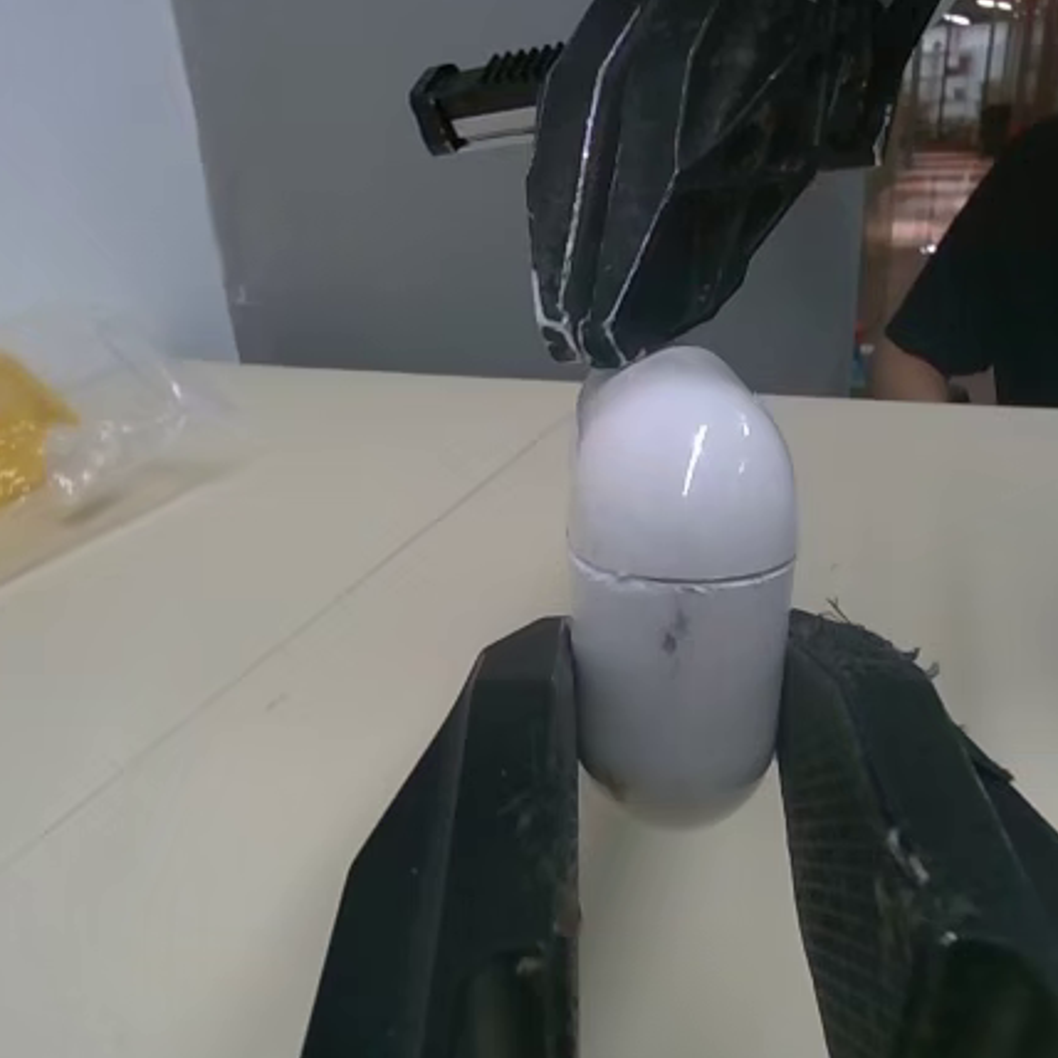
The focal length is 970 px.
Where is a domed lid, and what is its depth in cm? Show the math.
Pixel: (681, 473)
Endpoints: (577, 463), (789, 463)
Apparent span = 789 - 577 = 212 px
Actual span ≈ 1.8 cm
Distance = focal length · actual span / apparent span = 970 · 1.8 / 212 = 8.2 cm
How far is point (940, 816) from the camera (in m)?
0.064
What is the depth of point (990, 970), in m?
0.057
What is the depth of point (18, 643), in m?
0.350
